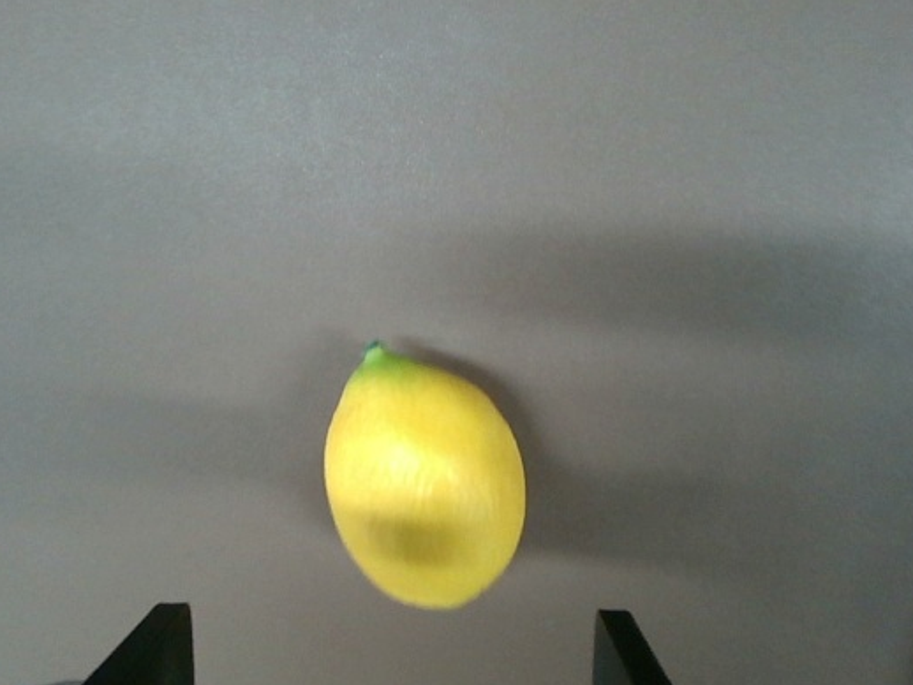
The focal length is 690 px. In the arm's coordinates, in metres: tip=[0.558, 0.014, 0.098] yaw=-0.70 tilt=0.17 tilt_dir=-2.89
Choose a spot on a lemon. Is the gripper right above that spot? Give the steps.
Lemon: pixel (425, 478)
Where the gripper would land: (418, 555)
Gap right in the picture ≈ 0.003 m
Gap up in the picture ≈ 0.025 m
Picture right, in the arm's axes = (cos(yaw), sin(yaw)) = (cos(-0.70), sin(-0.70)) = (0.765, -0.644)
Picture up, in the arm's axes = (-sin(yaw), cos(yaw)) = (0.644, 0.765)
Move = gap right × picture right + gap up × picture up = 0.003 × (0.765, -0.644) + 0.025 × (0.644, 0.765) = (0.018, 0.017) m
New position = tip + move = (0.558, 0.014) + (0.018, 0.017) = (0.576, 0.031) m
Distance to move = √(0.018² + 0.017²) = 0.025 m
Lined up (within 0.02 m)? 0.025 ≥ 0.02, so no
